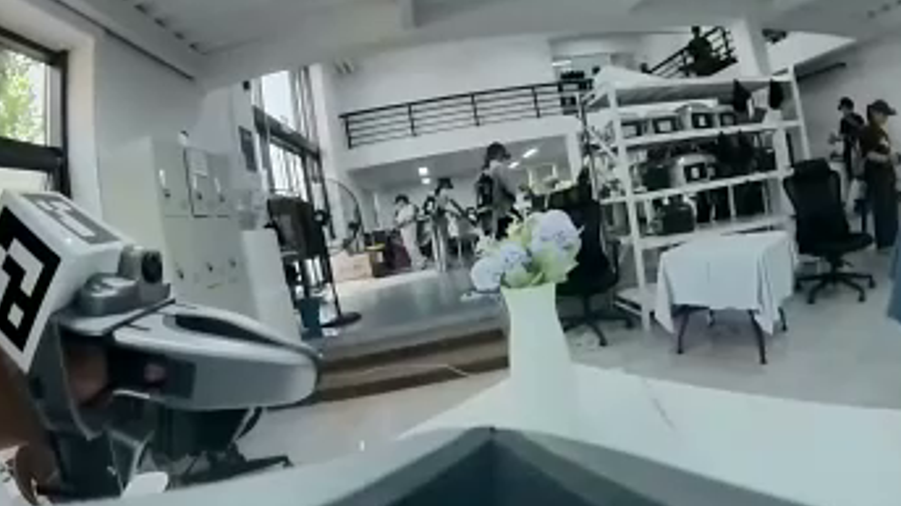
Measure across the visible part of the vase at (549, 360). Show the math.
Real span ≈ 9.4 cm
Edges: (508, 363), (573, 359)
Span in pixels = √((573 - 508)² + (363 - 359)²) = 65 px
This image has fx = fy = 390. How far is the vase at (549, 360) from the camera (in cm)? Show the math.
Distance = focal length · real span / span in pixels = 390 · 9.4 / 65 = 56.4 cm
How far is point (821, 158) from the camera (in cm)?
284.8
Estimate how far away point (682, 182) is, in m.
3.013
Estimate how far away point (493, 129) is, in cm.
419.1
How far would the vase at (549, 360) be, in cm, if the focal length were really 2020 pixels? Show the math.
Distance = focal length · real span / span in pixels = 2020 · 9.4 / 65 = 292.1 cm
